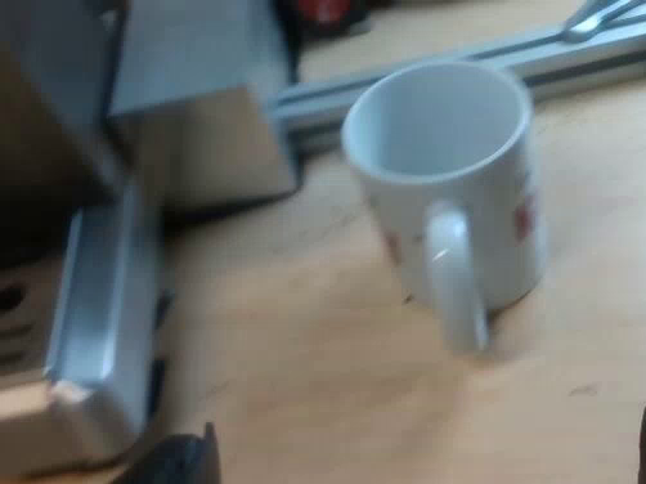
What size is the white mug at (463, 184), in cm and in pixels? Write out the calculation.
Actual size ≈ 11.7 cm
Opposite edges: (413, 67), (513, 302)
Size in the image = sqrt((513 - 413)^2 + (302 - 67)^2) = 255 px
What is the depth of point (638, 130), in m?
0.436
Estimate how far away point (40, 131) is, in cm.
36.9
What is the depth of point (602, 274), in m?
0.380
